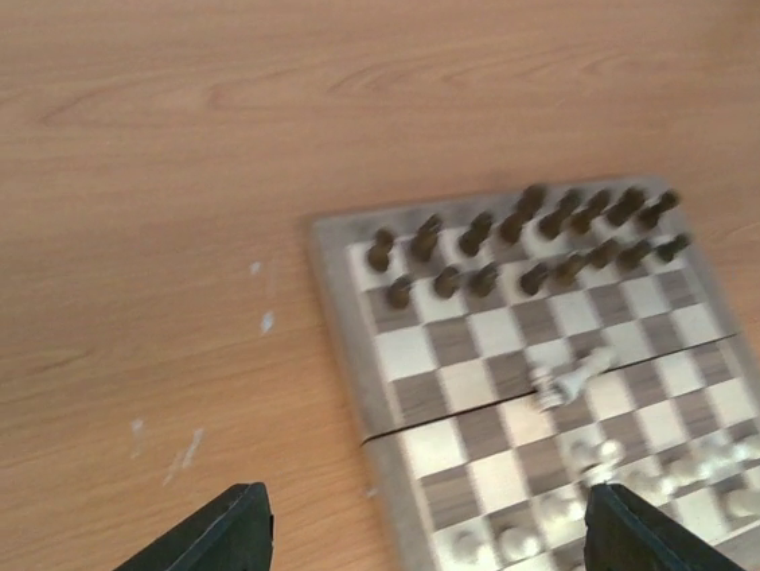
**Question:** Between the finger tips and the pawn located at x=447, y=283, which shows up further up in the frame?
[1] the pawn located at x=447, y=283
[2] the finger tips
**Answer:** [1]

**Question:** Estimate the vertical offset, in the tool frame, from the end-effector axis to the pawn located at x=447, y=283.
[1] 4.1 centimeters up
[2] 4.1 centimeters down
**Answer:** [2]

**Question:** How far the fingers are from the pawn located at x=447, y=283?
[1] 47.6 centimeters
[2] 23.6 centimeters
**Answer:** [2]

